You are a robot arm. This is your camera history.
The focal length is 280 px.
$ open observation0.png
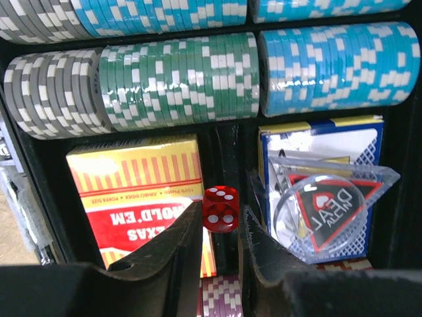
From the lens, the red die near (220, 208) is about 13 cm away.
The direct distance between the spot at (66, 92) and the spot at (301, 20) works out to 11 cm.
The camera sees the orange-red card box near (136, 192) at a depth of 15 cm.
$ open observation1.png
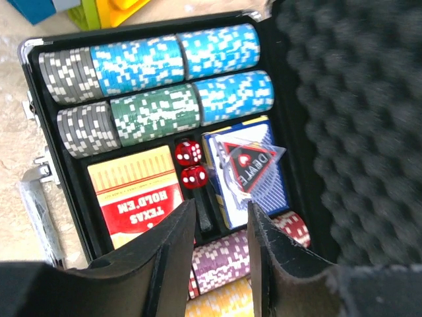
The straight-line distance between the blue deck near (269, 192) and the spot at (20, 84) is 24 cm.
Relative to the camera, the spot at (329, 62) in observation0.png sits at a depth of 12 cm.
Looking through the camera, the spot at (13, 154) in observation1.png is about 25 cm away.
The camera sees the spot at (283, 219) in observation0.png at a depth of 15 cm.
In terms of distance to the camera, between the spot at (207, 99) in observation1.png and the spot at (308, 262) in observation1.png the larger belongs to the spot at (207, 99) in observation1.png.
